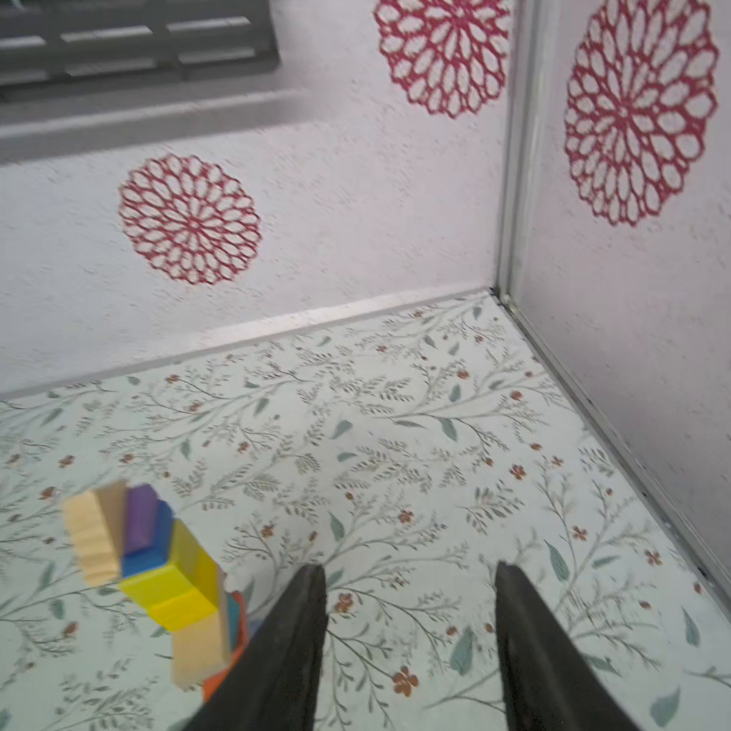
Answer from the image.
In the gripper's forward direction, the gap from the tips to the purple block at (140, 498) measures 0.10 m.
The left/right gap between the gripper fingers and the purple block at (140, 498) measures 0.14 m to the left.
